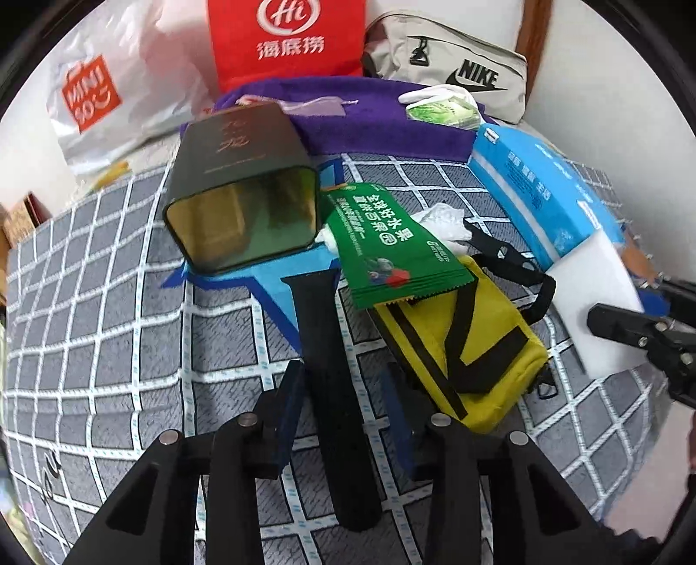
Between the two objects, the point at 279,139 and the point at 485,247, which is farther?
the point at 485,247

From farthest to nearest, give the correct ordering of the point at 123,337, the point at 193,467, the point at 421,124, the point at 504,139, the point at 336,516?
the point at 421,124 → the point at 504,139 → the point at 123,337 → the point at 336,516 → the point at 193,467

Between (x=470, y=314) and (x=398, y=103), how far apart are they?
348 mm

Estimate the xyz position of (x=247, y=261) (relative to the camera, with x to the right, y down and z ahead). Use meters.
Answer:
(-0.058, -0.025, 0.153)

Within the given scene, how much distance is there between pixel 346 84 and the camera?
0.30m

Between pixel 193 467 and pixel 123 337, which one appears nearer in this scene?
pixel 193 467

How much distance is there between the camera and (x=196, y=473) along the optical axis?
6.1cm

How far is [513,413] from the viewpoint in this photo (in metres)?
0.11

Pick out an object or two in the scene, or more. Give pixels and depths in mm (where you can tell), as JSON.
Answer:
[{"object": "dark green tin", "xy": [243, 191], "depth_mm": 111}, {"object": "green snack packet", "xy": [391, 252], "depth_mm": 122}, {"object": "long black strap", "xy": [326, 347], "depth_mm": 126}, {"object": "checked bedspread", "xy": [108, 326]}]

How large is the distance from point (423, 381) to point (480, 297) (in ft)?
0.19

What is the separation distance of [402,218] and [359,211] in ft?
0.08

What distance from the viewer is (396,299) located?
0.11m

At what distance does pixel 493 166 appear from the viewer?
0.629 feet

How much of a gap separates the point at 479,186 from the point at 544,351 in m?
0.18

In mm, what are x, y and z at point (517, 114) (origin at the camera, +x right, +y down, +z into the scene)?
(348, -376, 347)

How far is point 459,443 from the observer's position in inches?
2.48

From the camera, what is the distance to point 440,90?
268 millimetres

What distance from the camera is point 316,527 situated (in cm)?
8.4
